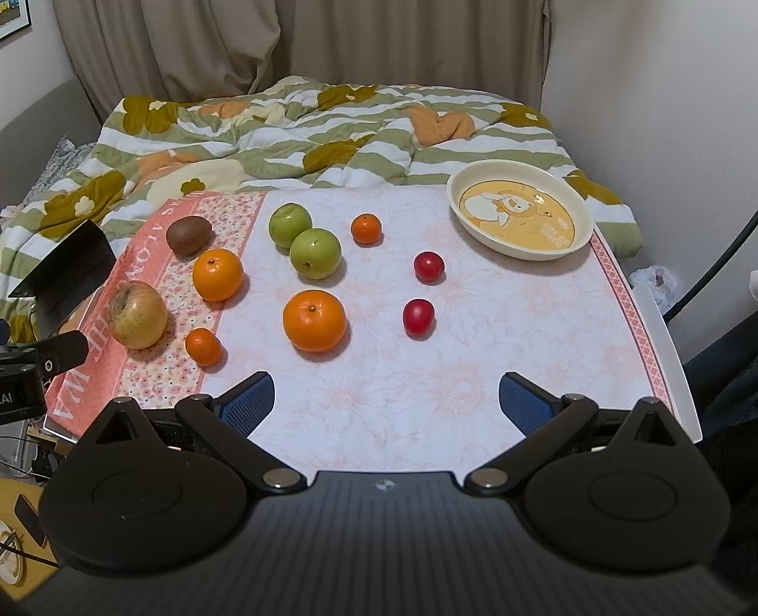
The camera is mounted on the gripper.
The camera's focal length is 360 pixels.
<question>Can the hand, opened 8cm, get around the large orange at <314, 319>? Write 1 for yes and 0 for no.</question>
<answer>1</answer>
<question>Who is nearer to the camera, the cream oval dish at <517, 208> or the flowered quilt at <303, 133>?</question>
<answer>The cream oval dish.</answer>
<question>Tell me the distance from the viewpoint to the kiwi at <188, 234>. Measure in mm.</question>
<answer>About 391mm.</answer>
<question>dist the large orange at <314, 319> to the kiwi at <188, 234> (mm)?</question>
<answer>About 227mm.</answer>
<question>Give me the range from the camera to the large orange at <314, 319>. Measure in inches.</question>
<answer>About 11.8in.</answer>
